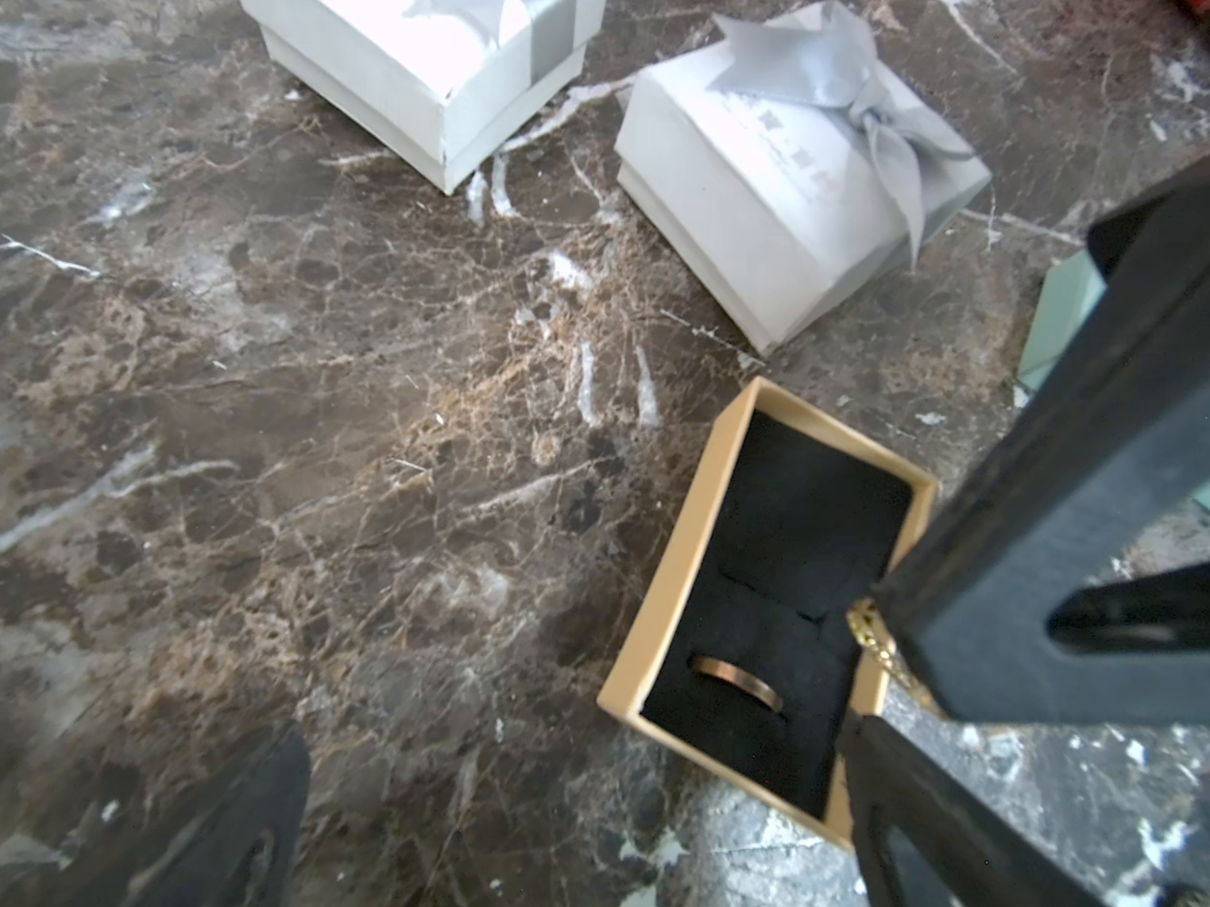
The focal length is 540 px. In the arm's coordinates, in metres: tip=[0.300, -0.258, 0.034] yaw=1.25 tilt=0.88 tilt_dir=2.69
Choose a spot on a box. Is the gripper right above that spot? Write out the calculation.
Box: pixel (689, 549)
Going straight down, the gripper lands at: (555, 733)
Error right in the picture ≈ 0.025 m
Error up in the picture ≈ 0.035 m
Picture right, in the arm's axes = (cos(yaw), sin(yaw)) = (cos(1.25), sin(1.25)) = (0.315, 0.949)
Picture up, in the arm's axes = (-sin(yaw), cos(yaw)) = (-0.949, 0.315)
Move = error right * picture right + error up * picture up = 0.025 * (0.315, 0.949) + 0.035 * (-0.949, 0.315) = (-0.025, 0.035) m
New position = tip + move = (0.300, -0.258) + (-0.025, 0.035) = (0.275, -0.223) m
Distance to move = sqrt((-0.025)^2 + 0.035^2) = 0.043 m
Lined up (within 0.02 m)? 0.043 >= 0.02, so no
